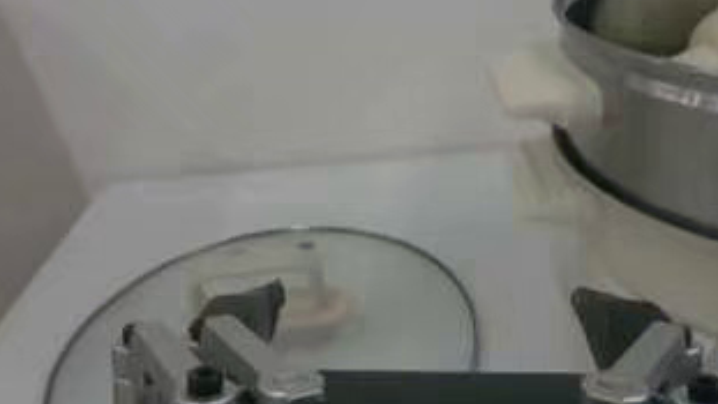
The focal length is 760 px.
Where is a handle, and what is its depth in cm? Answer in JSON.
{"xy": [548, 91], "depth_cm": 36.1}
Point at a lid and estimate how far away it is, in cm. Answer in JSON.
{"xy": [379, 310], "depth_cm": 52.5}
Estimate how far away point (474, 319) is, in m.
0.506
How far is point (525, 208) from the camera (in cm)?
39.1
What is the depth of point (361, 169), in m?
0.731
